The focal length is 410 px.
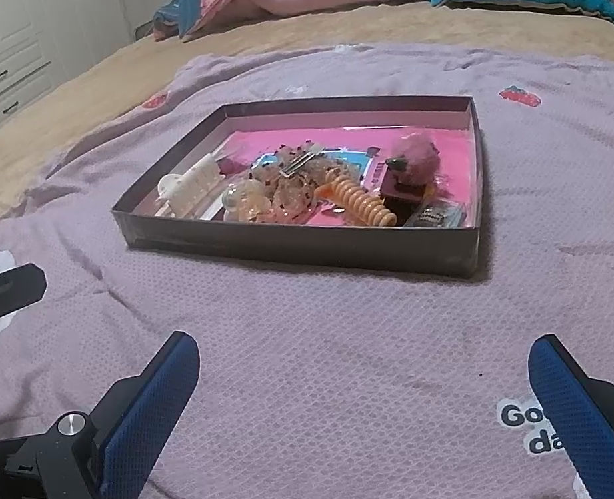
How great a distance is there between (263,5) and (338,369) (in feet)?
4.483

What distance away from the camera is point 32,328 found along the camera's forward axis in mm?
300

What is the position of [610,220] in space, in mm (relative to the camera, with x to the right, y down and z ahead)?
(232, -19, 252)

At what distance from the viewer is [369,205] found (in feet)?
0.929

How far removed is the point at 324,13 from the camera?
3.888 feet

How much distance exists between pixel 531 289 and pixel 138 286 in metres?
0.287

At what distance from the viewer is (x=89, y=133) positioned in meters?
0.538

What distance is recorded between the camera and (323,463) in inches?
7.23

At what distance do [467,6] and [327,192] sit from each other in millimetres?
1068

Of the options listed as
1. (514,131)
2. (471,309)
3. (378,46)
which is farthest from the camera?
(378,46)

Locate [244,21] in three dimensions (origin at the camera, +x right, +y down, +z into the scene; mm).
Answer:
(-250, -813, 1303)

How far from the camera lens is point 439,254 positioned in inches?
9.90

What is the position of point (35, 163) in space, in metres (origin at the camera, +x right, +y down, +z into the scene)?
(-0.525, -0.151, 0.644)

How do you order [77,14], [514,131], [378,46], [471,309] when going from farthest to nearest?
1. [77,14]
2. [378,46]
3. [514,131]
4. [471,309]

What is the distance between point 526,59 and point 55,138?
92.8cm

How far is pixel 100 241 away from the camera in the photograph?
14.47 inches

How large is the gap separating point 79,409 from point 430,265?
257mm

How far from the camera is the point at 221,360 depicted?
0.244 meters

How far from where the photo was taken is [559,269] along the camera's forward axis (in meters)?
0.233

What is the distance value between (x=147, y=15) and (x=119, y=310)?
289.6 centimetres

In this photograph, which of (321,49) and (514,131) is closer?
(514,131)

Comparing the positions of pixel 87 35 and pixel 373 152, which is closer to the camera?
pixel 373 152

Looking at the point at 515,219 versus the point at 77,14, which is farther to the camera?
the point at 77,14
